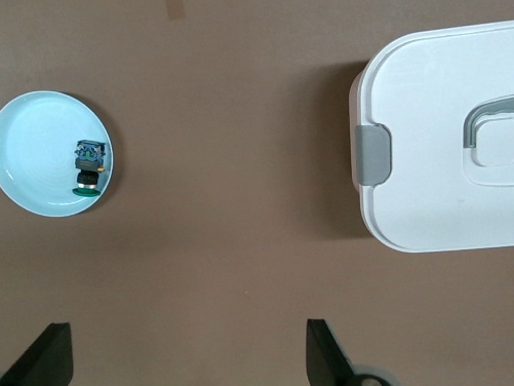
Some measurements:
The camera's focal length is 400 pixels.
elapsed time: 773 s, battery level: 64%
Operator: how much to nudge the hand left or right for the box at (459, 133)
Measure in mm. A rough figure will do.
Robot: right: 262 mm
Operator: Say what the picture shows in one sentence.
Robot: The picture shows a top-down view of a brown surface with a small figure-like object on a pale blue plate and a white container with a grey handle.
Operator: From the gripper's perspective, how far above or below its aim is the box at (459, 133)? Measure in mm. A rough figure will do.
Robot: up: 86 mm
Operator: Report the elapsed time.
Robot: The elapsed time is 773 s.
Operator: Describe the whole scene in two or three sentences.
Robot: A plain brown surface is seen from above, with a light blue plate on the left holding a small, dark toy-like object with a green base. On the right is a white lidded container with grey latch and handle parts, partly cut off by the edge of the photo. Two dark gripper fingers show at the bottom.
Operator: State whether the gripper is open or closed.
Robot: The gripper is open.
